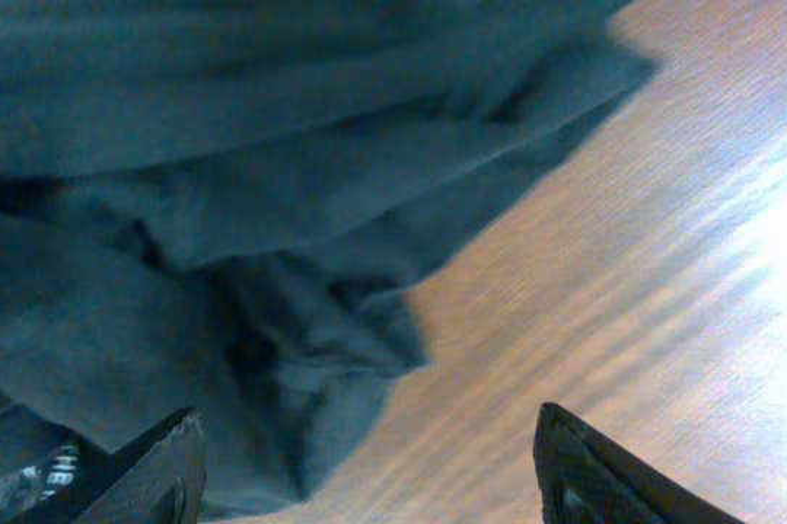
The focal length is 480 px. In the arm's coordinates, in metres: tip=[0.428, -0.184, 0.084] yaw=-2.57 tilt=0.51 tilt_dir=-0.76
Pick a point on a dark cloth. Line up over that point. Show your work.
Dark cloth: at (204, 168)
Spot straight below the gripper: (398, 363)
Error right in the image ~ -0.070 m
Error up in the image ~ 0.070 m
Image right, in the arm's axes = (cos(yaw), sin(yaw)) = (cos(-2.57), sin(-2.57)) = (-0.841, -0.541)
Image up, in the arm's axes = (-sin(yaw), cos(yaw)) = (0.541, -0.841)
Move = error right * image right + error up * image up = -0.070 * (-0.841, -0.541) + 0.070 * (0.541, -0.841) = (0.097, -0.021) m
Target = tip + move = (0.428, -0.184) + (0.097, -0.021) = (0.525, -0.205) m
Length of the move = sqrt(0.097**2 + (-0.021)**2) = 0.099 m
Lined up already (within 0.02 m)? 0.099 >= 0.02, so no
